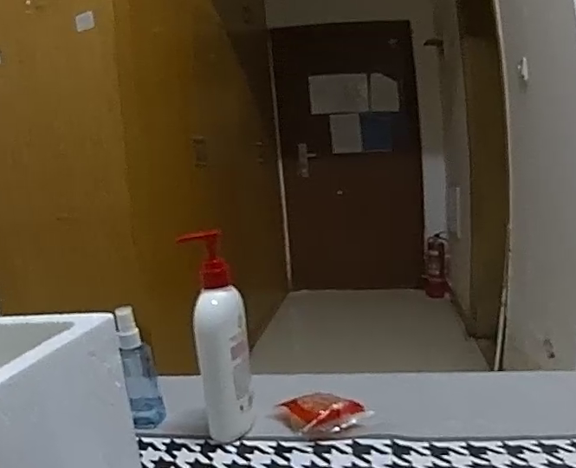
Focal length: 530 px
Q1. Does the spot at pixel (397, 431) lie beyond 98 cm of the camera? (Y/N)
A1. N.

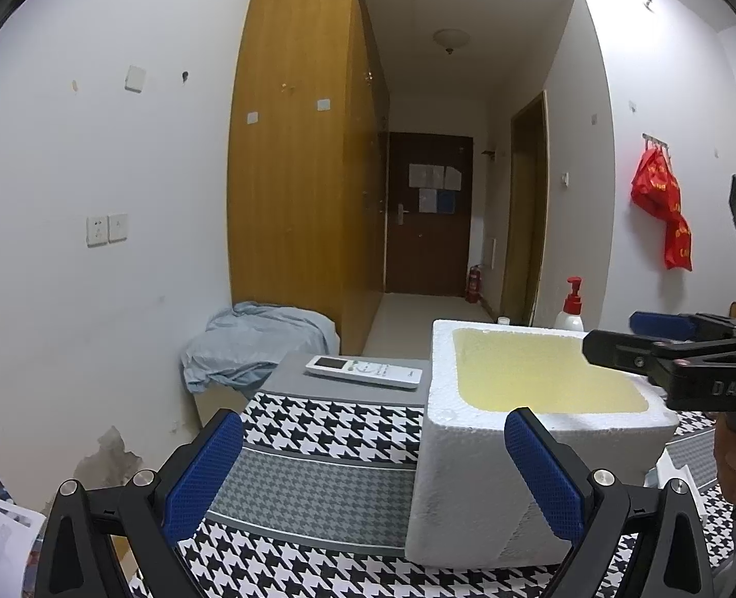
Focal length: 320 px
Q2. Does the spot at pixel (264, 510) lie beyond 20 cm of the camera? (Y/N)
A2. Y.

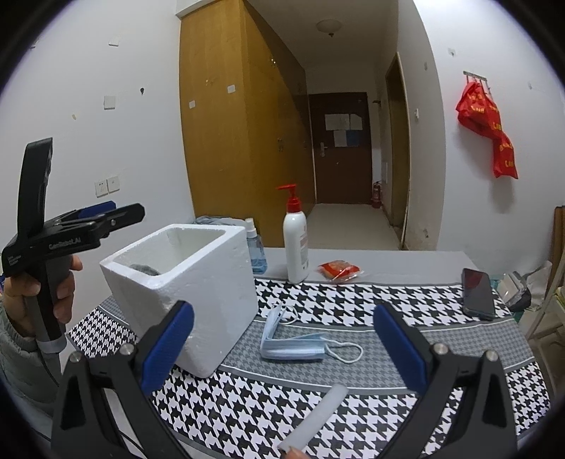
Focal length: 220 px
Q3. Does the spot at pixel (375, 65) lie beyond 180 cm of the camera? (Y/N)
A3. Y.

